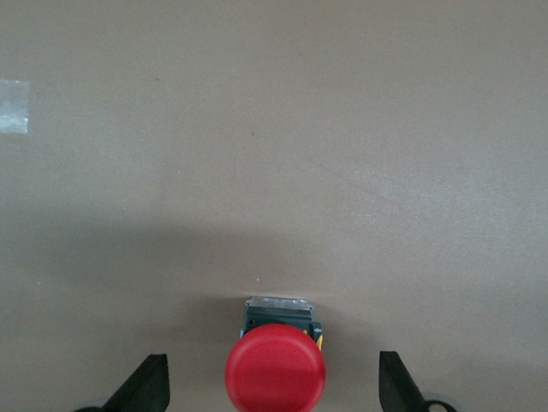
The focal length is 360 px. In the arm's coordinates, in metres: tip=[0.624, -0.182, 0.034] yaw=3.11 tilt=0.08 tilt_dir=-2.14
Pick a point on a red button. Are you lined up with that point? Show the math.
Red button: at (275, 369)
Spot straight below the gripper: (275, 361)
Gap right in the picture ≈ 0.001 m
Gap up in the picture ≈ 0.008 m (measured parallel to the ground, though from here the point appears below the landing spot)
Picture right, in the arm's axes = (cos(yaw), sin(yaw)) = (cos(3.11), sin(3.11)) = (-1.000, 0.032)
Picture up, in the arm's axes = (-sin(yaw), cos(yaw)) = (-0.032, -1.000)
Move = gap right · picture right + gap up · picture up = 0.001 · (-1.000, 0.032) + 0.008 · (-0.032, -1.000) = (-0.001, -0.008) m
Target = tip + move = (0.624, -0.182) + (-0.001, -0.008) = (0.623, -0.190) m
Length of the move = √((-0.001)² + (-0.008)²) = 0.008 m
Lined up (within 0.02 m)? 0.008 < 0.02, so yes
